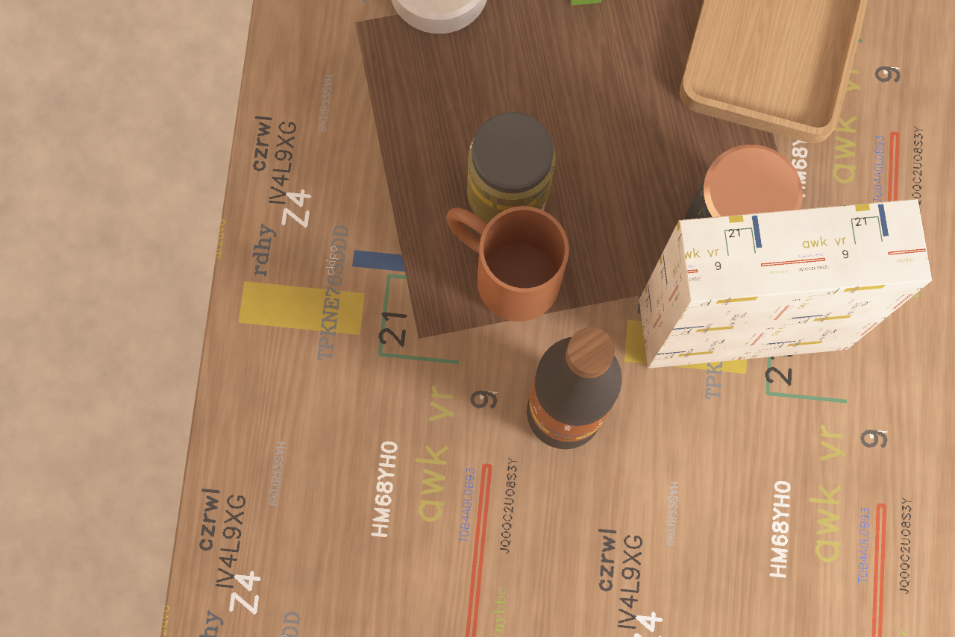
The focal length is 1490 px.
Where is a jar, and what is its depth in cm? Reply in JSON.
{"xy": [509, 165], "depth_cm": 110.8}
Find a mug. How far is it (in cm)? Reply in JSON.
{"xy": [515, 259], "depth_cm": 119.7}
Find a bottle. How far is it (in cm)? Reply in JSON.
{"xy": [574, 388], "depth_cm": 99.9}
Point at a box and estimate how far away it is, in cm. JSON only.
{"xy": [781, 282], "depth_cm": 97.5}
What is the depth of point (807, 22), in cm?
125.0
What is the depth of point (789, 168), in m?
1.107
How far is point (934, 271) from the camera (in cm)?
120.5
